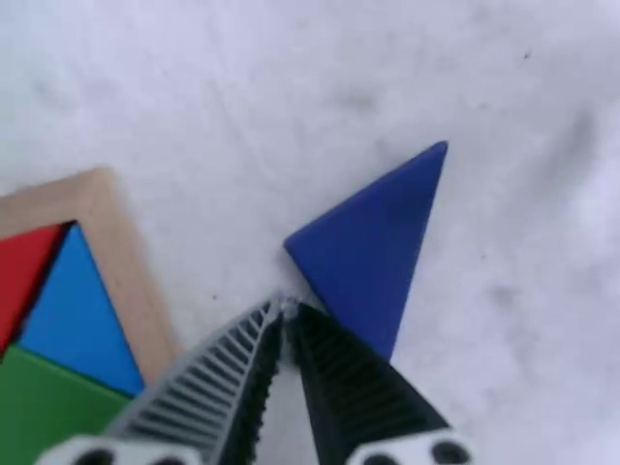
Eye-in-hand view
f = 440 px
Guess how far the light blue triangle at (73, 314) is from the lens. Answer: Approximately 105 mm
Tell me the distance from the viewpoint to the dark blue triangle at (373, 242). Answer: Approximately 108 mm
Which of the wooden tray at (116, 251) and the surface at (614, 406) is the camera farther from? Answer: The surface at (614, 406)
Would you say the surface at (148, 75) sits under 68 mm away from the camera? Reply YES or NO. Answer: NO
Using depth, how far is the light blue triangle at (73, 314) from the dark blue triangle at (373, 242)? Answer: Approximately 74 mm
